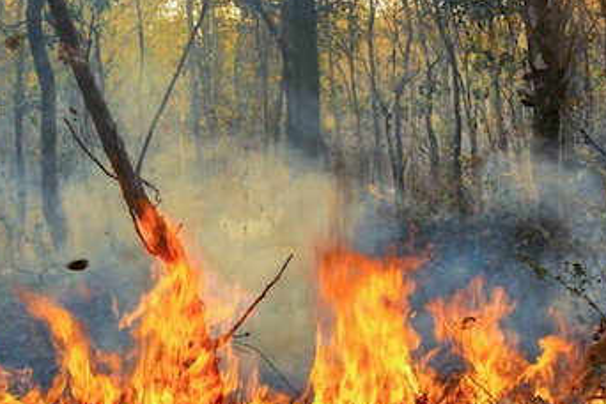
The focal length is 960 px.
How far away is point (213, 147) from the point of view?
26908 mm

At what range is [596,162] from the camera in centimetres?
1791

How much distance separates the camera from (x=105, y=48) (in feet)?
111

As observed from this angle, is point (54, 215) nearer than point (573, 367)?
No

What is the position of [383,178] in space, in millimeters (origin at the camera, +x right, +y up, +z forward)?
(1890, 557, 22745)

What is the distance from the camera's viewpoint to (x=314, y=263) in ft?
27.7

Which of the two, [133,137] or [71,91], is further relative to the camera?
[133,137]

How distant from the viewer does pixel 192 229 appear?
881 cm

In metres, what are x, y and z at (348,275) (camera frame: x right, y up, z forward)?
(0.29, -0.48, 6.25)

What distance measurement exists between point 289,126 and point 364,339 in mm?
5504

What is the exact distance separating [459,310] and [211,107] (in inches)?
977

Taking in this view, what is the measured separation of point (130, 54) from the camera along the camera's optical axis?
4011 centimetres

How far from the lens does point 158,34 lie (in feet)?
134

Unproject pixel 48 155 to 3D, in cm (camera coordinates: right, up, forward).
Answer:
(-413, 77, 1539)

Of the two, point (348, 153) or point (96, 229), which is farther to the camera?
point (348, 153)

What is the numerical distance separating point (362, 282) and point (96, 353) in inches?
75.2

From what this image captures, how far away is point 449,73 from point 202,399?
74.6ft

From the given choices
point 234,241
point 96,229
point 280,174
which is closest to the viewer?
point 234,241

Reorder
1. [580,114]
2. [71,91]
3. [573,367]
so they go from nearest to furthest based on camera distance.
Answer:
[573,367]
[580,114]
[71,91]

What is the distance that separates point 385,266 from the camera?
715 cm

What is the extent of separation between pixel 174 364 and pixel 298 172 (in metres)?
6.34

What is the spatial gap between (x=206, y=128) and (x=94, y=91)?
85.7ft

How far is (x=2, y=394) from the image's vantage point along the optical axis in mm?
5013
